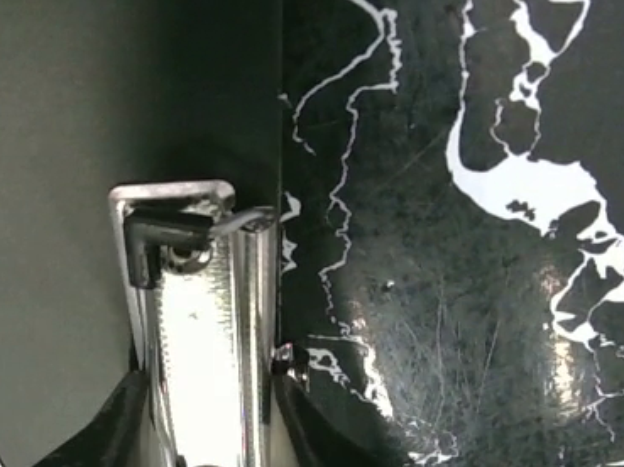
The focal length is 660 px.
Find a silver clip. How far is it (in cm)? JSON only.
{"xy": [198, 259], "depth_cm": 12.0}
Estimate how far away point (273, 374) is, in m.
0.140
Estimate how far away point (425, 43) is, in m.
0.104
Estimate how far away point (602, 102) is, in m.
0.112
